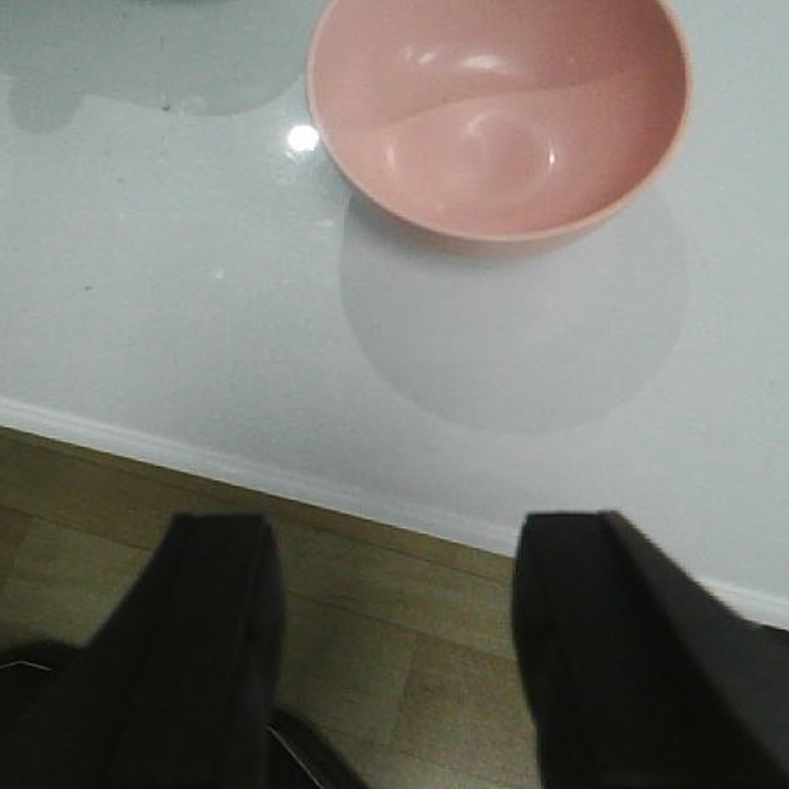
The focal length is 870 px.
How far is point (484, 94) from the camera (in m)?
0.360
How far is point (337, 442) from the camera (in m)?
0.322
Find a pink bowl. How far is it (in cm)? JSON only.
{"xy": [499, 80], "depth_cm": 36.2}
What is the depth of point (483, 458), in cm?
31.8
